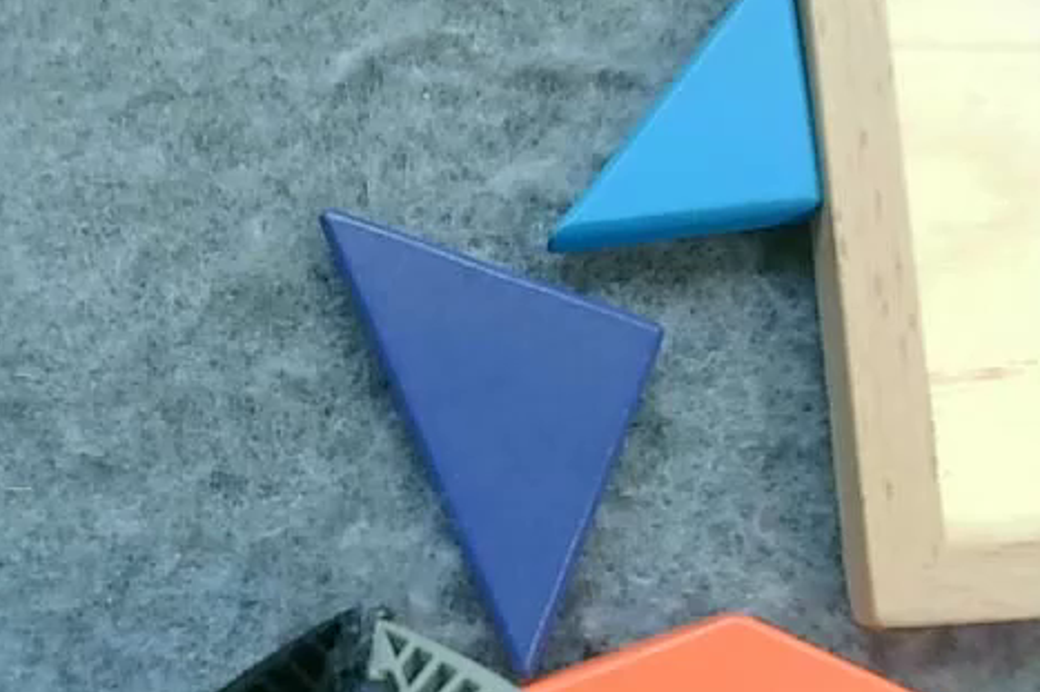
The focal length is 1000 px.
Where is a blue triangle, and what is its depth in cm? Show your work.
Pixel: (722, 159)
Edges: (663, 99), (807, 212)
Size in the image = √((807 − 663)² + (212 − 99)²) = 183 px
Actual size ≈ 2.3 cm
Distance = focal length × actual size ÷ size in the image = 1000 × 2.3 ÷ 183 = 12.6 cm
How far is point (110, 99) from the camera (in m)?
0.144
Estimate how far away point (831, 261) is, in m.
0.126
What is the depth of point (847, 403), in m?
0.125
